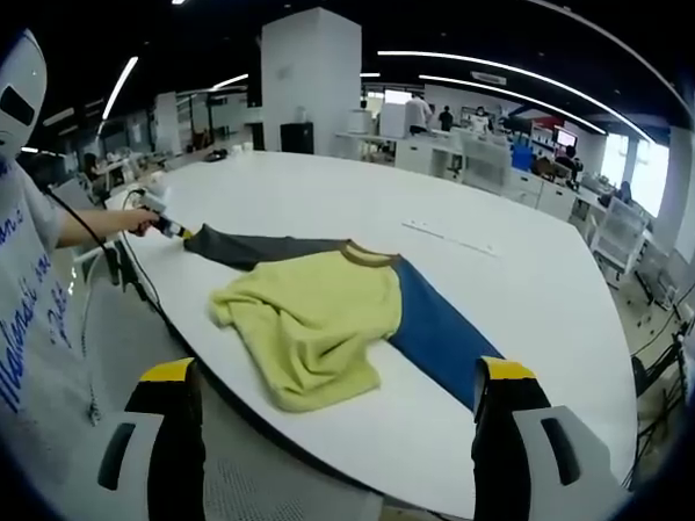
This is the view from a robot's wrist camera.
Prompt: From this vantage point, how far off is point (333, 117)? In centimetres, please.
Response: ~278.9 centimetres

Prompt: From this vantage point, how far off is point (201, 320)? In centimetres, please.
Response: ~35.6 centimetres

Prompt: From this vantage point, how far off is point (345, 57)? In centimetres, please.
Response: ~250.1 centimetres

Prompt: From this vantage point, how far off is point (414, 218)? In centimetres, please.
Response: ~70.1 centimetres

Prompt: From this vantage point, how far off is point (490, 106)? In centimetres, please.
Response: ~464.5 centimetres

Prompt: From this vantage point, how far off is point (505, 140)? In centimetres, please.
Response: ~168.0 centimetres

